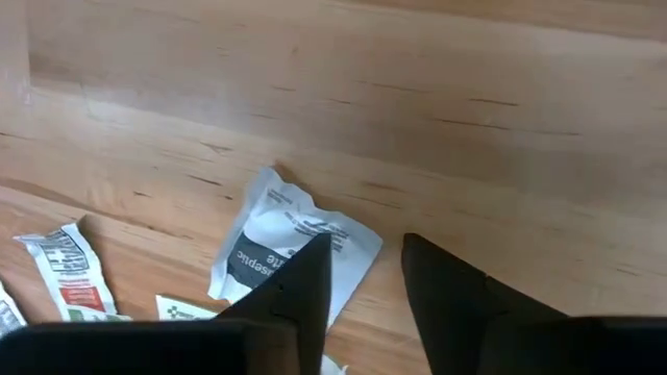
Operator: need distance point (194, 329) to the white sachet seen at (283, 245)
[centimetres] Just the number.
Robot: 8.0
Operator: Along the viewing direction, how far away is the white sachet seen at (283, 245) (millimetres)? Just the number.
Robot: 114
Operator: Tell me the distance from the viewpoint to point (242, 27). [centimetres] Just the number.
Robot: 10.3
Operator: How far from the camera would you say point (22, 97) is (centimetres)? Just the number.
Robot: 12.9
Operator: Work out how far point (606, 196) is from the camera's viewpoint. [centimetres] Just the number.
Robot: 8.9
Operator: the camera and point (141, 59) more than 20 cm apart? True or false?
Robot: false
